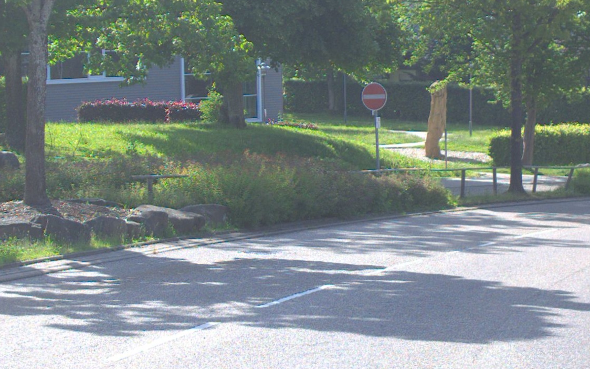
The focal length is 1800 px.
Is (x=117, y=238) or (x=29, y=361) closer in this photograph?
(x=29, y=361)

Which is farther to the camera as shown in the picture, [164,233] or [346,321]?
[164,233]

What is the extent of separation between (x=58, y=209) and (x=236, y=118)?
116 feet

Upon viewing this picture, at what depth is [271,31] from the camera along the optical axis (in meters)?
54.9

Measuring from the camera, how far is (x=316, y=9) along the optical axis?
193 ft

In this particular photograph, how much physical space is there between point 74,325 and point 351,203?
1831 centimetres

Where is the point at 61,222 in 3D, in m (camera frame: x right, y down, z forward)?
(-3.25, 0.52, 24.91)

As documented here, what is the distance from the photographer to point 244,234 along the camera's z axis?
1141 inches

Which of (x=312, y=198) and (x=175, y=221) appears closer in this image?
(x=175, y=221)

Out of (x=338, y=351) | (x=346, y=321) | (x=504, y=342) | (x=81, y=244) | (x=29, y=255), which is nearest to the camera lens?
(x=338, y=351)

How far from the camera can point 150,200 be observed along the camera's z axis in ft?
98.5

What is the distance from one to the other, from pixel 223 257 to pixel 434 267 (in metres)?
2.95

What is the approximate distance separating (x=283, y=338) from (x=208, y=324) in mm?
1386

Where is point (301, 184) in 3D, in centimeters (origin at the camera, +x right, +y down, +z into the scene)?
(12, 0, 3190)

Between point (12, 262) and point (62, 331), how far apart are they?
20.3 feet

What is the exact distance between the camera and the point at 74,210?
26127mm

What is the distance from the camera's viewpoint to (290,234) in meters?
29.7

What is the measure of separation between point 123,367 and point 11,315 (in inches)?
160

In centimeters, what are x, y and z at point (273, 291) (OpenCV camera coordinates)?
(-23, 116, 1951)

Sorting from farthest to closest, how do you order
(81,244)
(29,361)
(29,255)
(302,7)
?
(302,7), (81,244), (29,255), (29,361)

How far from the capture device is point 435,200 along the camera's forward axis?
1533 inches

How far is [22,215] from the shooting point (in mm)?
25640

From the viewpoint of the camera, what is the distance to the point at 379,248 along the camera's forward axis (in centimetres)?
2701
